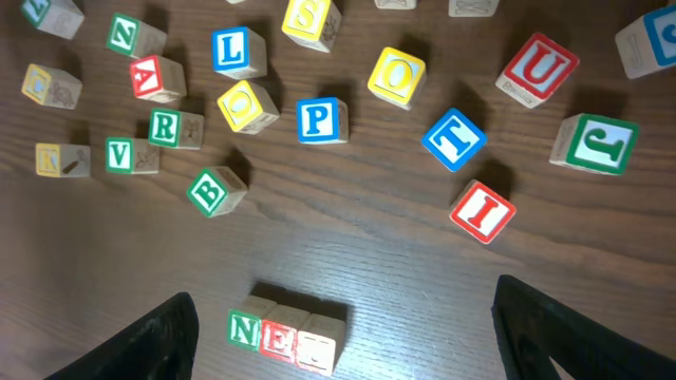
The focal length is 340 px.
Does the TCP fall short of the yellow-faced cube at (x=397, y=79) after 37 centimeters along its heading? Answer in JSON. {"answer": false}
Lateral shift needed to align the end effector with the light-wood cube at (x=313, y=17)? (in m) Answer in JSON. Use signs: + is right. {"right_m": -0.016}
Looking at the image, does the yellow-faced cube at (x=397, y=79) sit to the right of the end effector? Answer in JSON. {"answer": true}
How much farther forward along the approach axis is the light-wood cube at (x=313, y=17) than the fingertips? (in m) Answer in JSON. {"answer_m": 0.191}
